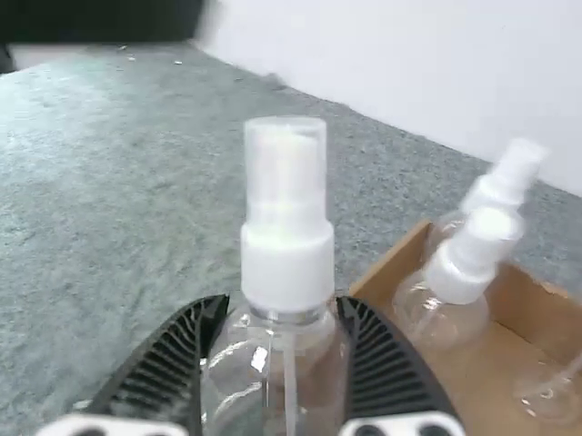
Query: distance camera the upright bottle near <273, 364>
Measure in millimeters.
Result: 97 mm or so.
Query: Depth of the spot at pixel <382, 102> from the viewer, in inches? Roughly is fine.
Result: Close to 20 in.
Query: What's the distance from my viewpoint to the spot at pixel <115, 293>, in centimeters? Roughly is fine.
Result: Looks like 30 cm.
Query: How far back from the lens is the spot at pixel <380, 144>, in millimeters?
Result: 476 mm, roughly.
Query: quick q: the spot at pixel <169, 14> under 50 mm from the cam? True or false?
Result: false
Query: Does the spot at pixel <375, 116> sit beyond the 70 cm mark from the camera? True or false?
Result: false
